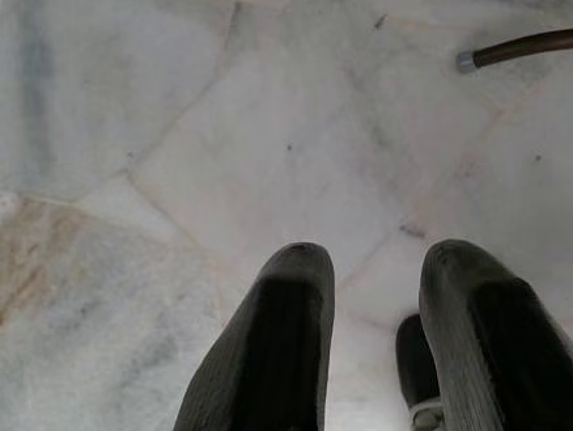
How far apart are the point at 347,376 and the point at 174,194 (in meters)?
0.321

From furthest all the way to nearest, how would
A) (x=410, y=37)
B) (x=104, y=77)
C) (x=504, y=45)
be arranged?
(x=104, y=77) → (x=410, y=37) → (x=504, y=45)

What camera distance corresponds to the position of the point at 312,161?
0.681 metres

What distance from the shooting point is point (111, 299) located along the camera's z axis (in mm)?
718

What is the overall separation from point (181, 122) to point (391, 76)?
11.10 inches

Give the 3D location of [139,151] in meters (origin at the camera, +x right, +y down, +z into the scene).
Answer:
(-0.193, -0.084, 0.730)

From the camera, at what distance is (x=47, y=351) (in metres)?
0.732

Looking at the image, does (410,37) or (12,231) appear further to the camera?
(12,231)

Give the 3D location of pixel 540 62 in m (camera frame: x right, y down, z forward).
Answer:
(0.320, -0.193, 0.642)

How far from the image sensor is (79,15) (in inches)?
30.36

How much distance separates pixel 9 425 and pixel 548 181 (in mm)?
762

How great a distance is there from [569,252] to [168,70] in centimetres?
56.5

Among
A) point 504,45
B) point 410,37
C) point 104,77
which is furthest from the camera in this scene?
point 104,77

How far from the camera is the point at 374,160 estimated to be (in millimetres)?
666

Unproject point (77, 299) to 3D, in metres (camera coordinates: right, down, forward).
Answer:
(-0.273, 0.111, 0.729)

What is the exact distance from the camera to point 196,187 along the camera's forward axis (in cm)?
70.8

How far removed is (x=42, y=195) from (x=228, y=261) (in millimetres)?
277

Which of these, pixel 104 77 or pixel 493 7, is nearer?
pixel 493 7

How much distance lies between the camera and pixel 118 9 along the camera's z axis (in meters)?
0.758

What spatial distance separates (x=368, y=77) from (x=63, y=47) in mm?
426

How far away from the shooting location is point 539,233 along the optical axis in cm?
61.8

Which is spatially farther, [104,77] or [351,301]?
[104,77]

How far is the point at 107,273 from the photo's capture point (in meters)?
0.723
